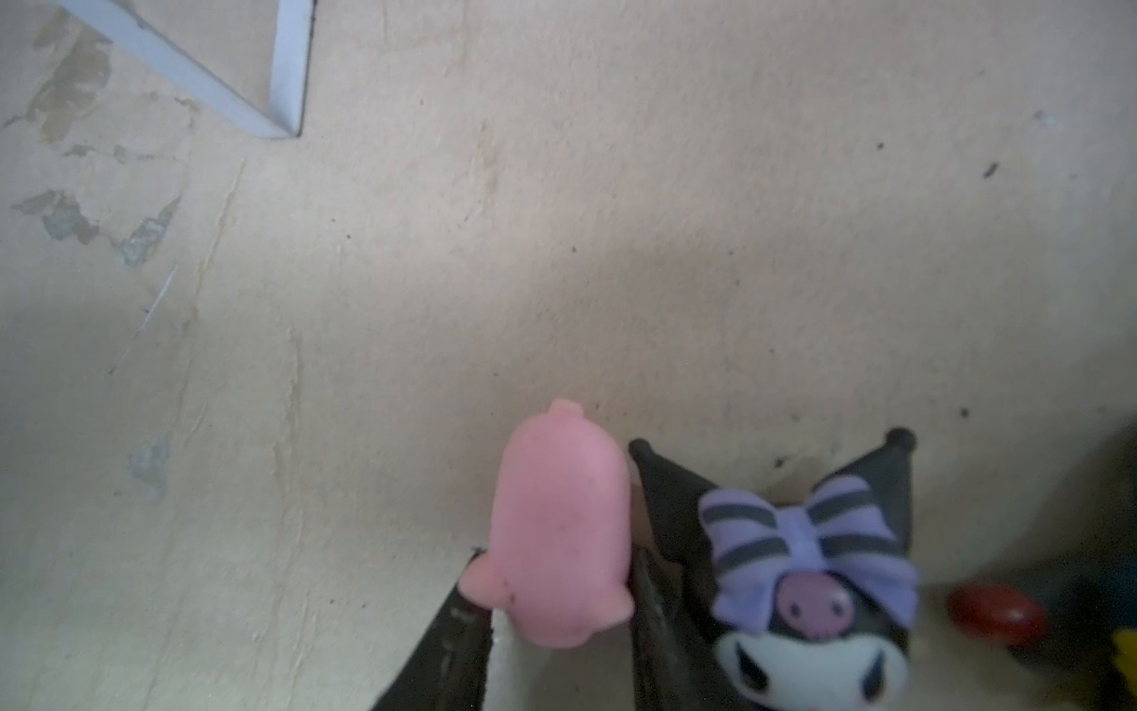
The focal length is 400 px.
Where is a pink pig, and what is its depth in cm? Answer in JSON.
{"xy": [551, 573], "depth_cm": 7.6}
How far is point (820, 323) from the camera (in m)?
0.096
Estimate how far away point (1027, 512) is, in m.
0.086
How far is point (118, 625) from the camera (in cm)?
12.2
